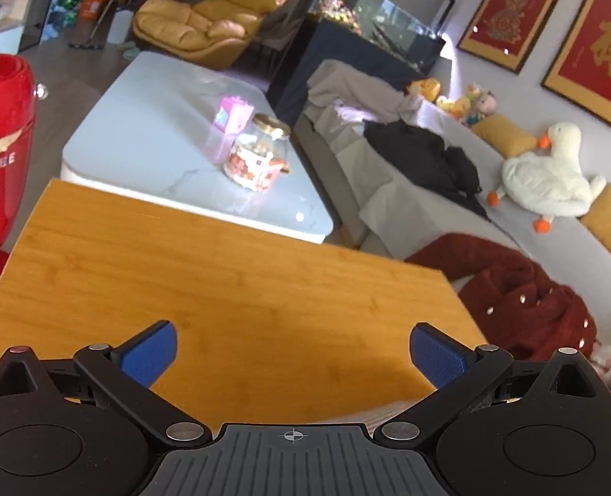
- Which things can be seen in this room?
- Tables, sofa, jar, clothes, plush toys, framed pictures, armchair
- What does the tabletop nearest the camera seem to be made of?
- It seems to be made of wood.
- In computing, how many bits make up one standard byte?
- Eight bits
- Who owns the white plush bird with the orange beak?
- The photo can't tell us who owns the plush bird.
- How much is the distance from the white coffee table at <174, 144> to the bare wooden table at <218, 276>?
- 544 millimeters
- Report the depth value at the white coffee table at <174, 144>.
- 770 millimeters
